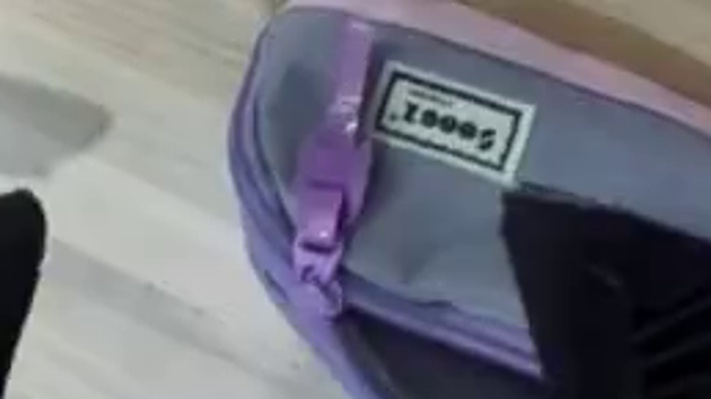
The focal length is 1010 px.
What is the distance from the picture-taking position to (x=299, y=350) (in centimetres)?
38.5

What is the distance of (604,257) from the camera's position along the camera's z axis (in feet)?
0.523

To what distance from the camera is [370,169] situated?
0.832ft

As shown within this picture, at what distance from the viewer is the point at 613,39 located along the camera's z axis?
288mm

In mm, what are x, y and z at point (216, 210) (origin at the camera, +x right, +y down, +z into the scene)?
(-51, 4, 364)

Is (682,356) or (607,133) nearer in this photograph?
(682,356)

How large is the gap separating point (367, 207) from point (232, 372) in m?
0.172

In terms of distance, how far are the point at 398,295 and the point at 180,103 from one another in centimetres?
13.4

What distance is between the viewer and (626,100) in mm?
255

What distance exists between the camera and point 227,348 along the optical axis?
0.397 meters

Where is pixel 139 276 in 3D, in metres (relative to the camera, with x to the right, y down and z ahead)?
(-0.085, 0.030, 0.394)

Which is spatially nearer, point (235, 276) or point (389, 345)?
point (389, 345)

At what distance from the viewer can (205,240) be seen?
0.373 metres

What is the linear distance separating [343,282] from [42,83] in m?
0.170

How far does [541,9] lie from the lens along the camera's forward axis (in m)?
0.290

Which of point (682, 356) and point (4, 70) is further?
point (4, 70)

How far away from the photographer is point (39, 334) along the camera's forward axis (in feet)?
1.411

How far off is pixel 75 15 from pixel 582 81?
0.178 m

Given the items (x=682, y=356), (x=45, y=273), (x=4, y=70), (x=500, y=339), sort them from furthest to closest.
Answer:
(x=45, y=273) → (x=4, y=70) → (x=500, y=339) → (x=682, y=356)

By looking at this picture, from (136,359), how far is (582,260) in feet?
0.958

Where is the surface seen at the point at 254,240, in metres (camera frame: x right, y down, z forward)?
(-0.026, 0.011, 0.260)

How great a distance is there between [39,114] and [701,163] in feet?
0.770

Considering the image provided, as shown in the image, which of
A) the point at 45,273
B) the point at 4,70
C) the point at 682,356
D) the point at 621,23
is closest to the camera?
the point at 682,356
